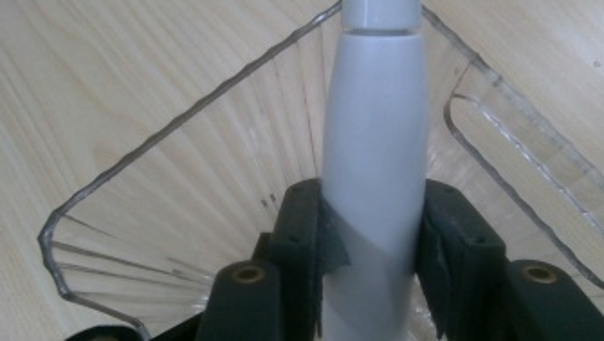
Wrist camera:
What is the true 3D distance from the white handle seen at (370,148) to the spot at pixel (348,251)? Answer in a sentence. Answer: Between the white handle seen at (370,148) and the spot at pixel (348,251), the distance is 24mm.
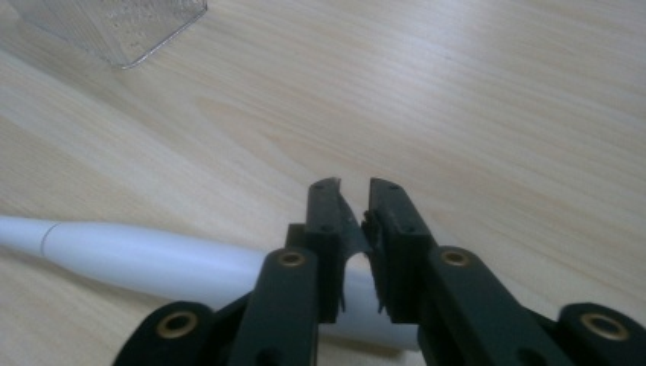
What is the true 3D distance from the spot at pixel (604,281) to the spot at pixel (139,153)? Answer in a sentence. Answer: Between the spot at pixel (604,281) and the spot at pixel (139,153), the distance is 238mm.
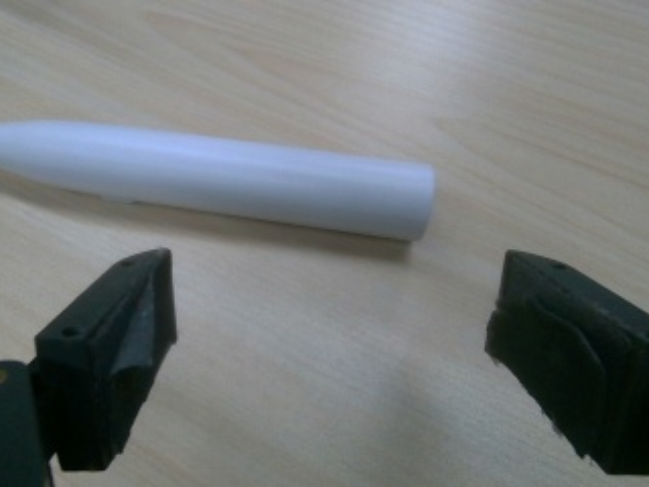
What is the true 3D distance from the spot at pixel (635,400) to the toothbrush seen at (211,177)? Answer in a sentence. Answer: Between the spot at pixel (635,400) and the toothbrush seen at (211,177), the distance is 118mm.
